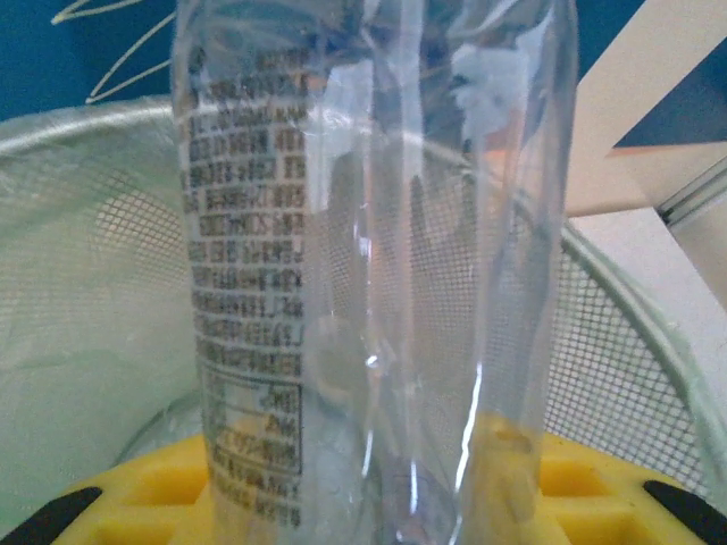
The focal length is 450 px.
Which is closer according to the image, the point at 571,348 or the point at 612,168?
the point at 571,348

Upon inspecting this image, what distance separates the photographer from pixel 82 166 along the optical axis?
13.2 cm

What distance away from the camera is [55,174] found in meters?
0.128

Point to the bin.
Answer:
(91, 284)

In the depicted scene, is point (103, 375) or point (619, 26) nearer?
point (103, 375)

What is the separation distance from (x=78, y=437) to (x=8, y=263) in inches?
4.61

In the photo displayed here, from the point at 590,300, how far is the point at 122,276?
17.7 centimetres

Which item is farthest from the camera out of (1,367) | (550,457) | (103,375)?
(103,375)

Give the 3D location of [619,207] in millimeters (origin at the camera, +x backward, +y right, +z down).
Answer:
(-642, 370, -94)

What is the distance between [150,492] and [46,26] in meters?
0.233

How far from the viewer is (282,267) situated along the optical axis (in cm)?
4.5

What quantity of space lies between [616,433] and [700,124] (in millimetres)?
494

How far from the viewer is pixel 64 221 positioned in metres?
0.140

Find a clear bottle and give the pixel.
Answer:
(364,284)

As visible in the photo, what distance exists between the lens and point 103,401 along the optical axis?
0.704ft

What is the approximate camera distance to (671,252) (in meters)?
0.623

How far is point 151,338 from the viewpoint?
21.4 cm

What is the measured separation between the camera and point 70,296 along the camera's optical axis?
161 millimetres

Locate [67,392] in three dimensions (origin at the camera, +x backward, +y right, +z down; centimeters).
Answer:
(-18.7, -12.5, 5.1)
